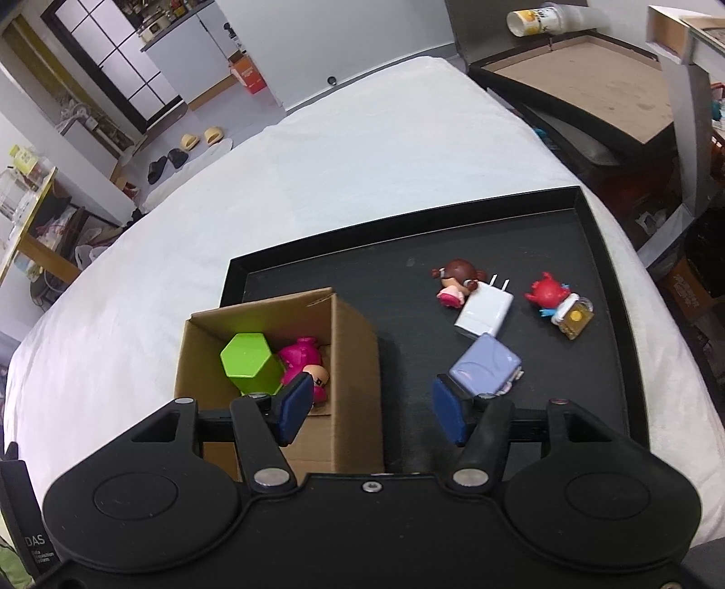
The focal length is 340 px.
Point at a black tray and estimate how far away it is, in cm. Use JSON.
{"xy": [379, 264], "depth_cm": 35.6}
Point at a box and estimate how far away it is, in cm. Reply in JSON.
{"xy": [340, 436], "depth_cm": 20.1}
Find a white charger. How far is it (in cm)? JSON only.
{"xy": [484, 311], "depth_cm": 27.8}
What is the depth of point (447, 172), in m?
0.386
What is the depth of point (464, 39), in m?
0.537
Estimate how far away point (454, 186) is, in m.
0.373
